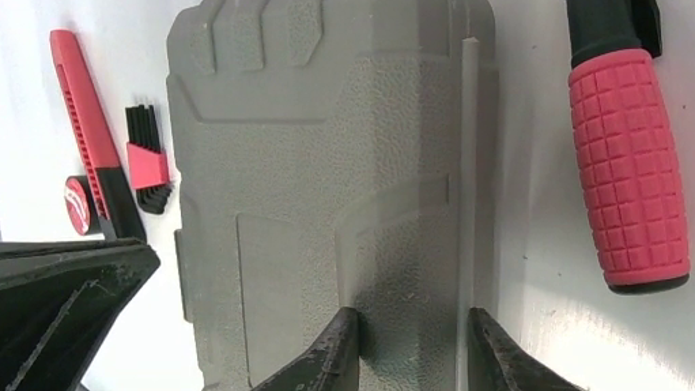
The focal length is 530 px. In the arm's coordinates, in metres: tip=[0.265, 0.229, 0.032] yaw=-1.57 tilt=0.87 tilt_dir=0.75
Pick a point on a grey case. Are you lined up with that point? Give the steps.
Grey case: pixel (333, 94)
Where the gripper would land if it went straight down: (417, 317)
Offset right in the picture ≈ -0.019 m
Offset up in the picture ≈ 0.060 m
Picture right, in the arm's axes = (cos(yaw), sin(yaw)) = (cos(-1.57), sin(-1.57)) = (0.001, -1.000)
Picture up, in the arm's axes = (-sin(yaw), cos(yaw)) = (1.000, 0.001)
Move = offset right × picture right + offset up × picture up = -0.019 × (0.001, -1.000) + 0.060 × (1.000, 0.001) = (0.060, 0.019) m
Goal = tip + move = (0.265, 0.229) + (0.060, 0.019) = (0.325, 0.248) m
Distance to move = √(0.060² + 0.019²) = 0.063 m
Lined up (within 0.02 m)? 0.063 ≥ 0.02, so no
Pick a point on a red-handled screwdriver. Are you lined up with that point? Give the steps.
Red-handled screwdriver: pixel (627, 158)
Where the gripper would land if it went straight down: (417, 317)
Offset right in the picture ≈ 0.048 m
Offset up in the picture ≈ 0.047 m
Picture right, in the arm's axes = (cos(yaw), sin(yaw)) = (cos(-1.57), sin(-1.57)) = (0.001, -1.000)
Picture up, in the arm's axes = (-sin(yaw), cos(yaw)) = (1.000, 0.001)
Move = offset right × picture right + offset up × picture up = 0.048 × (0.001, -1.000) + 0.047 × (1.000, 0.001) = (0.047, -0.048) m
Goal = tip + move = (0.265, 0.229) + (0.047, -0.048) = (0.312, 0.181) m
Distance to move = √(0.047² + (-0.048)²) = 0.067 m
Lined up (within 0.02 m)? 0.067 ≥ 0.02, so no
